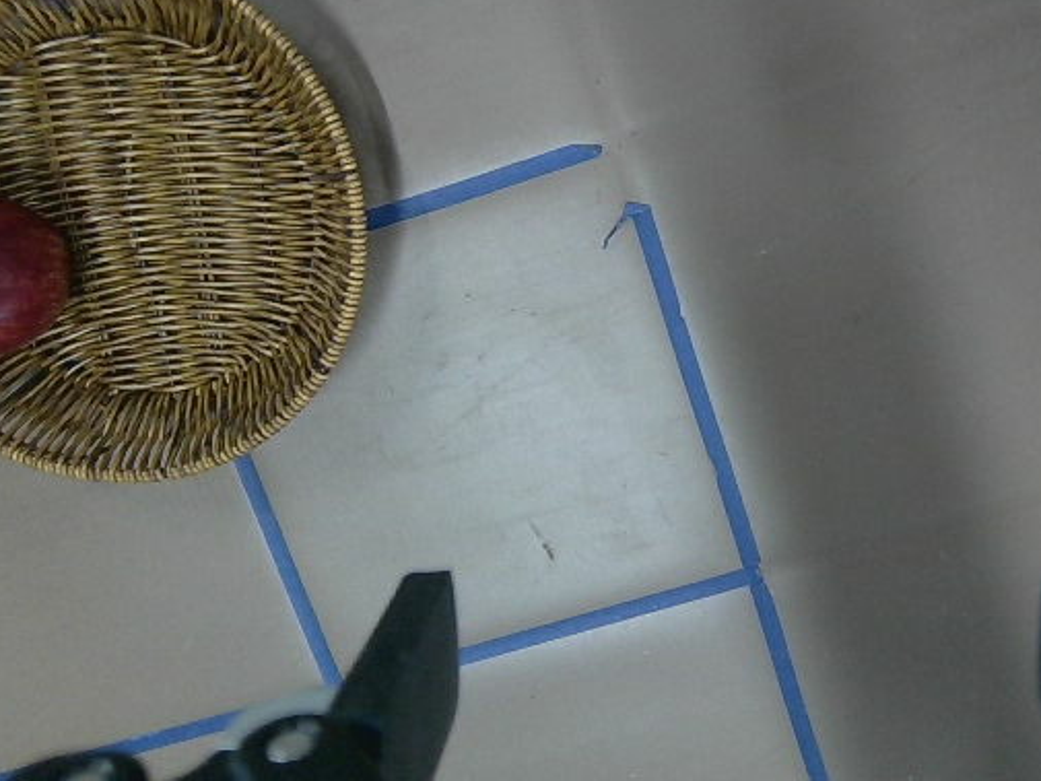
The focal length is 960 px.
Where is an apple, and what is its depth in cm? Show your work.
Position in the image: (27, 256)
Endpoints: (26, 209), (26, 345)
Size in pixels = 345 − 209 = 136 px
Actual size ≈ 6.3 cm
Distance from the camera = focal length × actual size / size in pixels = 960 × 6.3 / 136 = 44.5 cm
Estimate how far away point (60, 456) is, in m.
0.47
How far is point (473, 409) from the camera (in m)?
0.49
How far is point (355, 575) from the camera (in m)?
0.51
